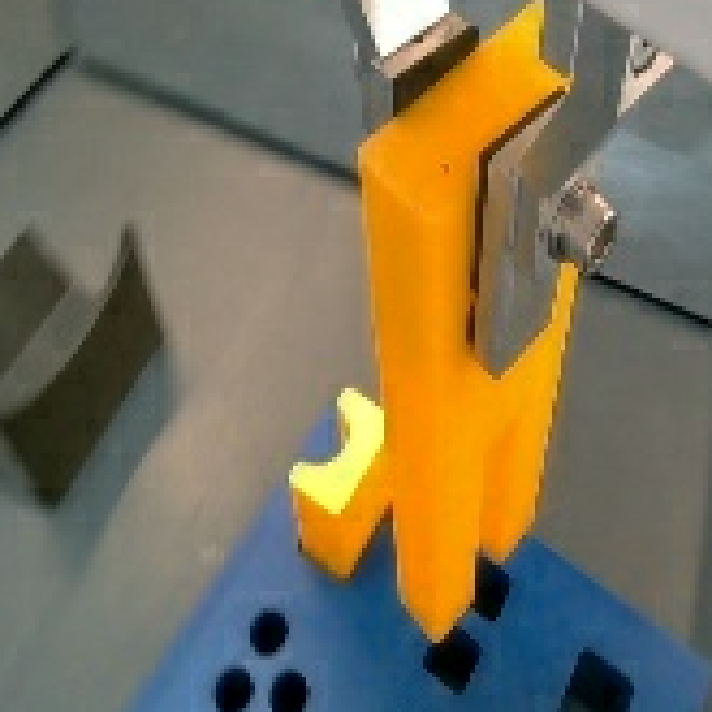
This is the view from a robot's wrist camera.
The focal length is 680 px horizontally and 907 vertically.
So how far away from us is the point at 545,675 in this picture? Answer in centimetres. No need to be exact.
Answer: That's 31cm.
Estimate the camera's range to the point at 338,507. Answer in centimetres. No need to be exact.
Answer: I'd say 31cm.
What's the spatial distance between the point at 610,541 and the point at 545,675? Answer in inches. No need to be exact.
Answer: Roughly 4in in a straight line.
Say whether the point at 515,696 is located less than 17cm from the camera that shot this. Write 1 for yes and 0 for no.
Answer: 0
